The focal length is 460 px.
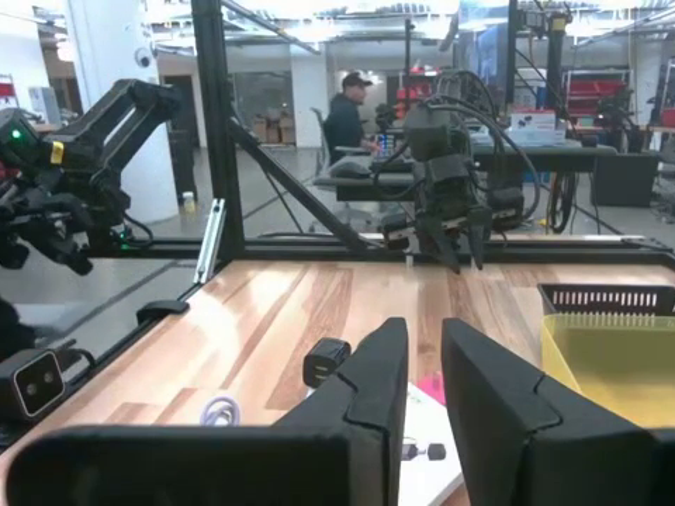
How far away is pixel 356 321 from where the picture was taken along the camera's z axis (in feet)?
1.86

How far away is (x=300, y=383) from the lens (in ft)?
1.45

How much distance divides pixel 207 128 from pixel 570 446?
77.7cm

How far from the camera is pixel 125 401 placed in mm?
434

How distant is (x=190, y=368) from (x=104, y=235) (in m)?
0.47

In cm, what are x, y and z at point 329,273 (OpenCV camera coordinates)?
(-1.0, 3.3, 73.4)

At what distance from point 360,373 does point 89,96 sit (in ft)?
11.60

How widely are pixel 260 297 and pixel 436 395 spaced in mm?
357

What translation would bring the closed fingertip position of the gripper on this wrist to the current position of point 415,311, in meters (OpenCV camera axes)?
(0.081, 0.056, 0.477)

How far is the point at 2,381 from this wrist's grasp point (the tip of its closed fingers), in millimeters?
407

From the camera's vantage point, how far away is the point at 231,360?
491 millimetres

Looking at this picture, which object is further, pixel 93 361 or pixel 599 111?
pixel 599 111

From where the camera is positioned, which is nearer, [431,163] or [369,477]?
[369,477]

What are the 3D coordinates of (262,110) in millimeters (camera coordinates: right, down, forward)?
(-648, -1255, 4106)

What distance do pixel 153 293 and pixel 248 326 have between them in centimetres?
21.4

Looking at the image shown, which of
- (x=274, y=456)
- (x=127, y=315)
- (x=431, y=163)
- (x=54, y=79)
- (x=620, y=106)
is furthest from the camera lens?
(x=54, y=79)

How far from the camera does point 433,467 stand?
0.29 m

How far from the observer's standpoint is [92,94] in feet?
10.07

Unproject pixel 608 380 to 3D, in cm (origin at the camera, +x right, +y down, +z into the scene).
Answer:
(25.4, 11.9, 40.3)

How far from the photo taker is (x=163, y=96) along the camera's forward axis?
0.86 m

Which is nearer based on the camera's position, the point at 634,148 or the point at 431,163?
the point at 431,163

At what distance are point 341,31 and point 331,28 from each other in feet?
0.29

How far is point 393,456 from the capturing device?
6.8 centimetres

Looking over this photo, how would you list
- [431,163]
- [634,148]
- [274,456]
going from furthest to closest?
[634,148] > [431,163] > [274,456]

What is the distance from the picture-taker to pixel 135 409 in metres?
0.42

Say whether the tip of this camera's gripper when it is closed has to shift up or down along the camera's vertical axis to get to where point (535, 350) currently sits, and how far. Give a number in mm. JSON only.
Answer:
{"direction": "down", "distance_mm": 86}

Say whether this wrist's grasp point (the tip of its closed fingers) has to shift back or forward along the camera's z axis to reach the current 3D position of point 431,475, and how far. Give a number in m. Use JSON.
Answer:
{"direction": "forward", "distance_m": 0.177}
